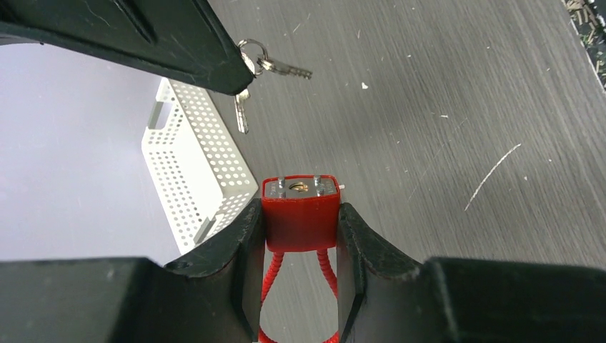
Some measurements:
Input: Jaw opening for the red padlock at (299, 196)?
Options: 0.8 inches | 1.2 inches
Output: 1.2 inches
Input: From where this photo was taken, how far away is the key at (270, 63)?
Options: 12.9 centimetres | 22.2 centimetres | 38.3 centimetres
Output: 12.9 centimetres
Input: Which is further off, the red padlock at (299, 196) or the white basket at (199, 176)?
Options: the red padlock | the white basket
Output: the white basket
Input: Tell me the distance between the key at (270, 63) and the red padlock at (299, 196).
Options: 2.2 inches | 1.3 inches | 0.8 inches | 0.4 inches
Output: 2.2 inches
